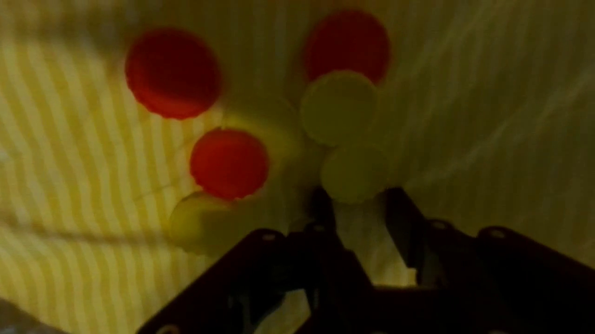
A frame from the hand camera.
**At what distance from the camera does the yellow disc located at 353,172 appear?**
14.2 centimetres

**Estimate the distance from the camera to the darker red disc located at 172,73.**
11.7 centimetres

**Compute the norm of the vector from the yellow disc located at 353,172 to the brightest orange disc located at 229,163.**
5.1 centimetres

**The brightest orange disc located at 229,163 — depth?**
13.3 centimetres

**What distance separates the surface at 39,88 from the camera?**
11.6 centimetres

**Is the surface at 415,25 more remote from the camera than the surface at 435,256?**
yep

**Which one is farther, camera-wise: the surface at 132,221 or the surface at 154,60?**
the surface at 132,221

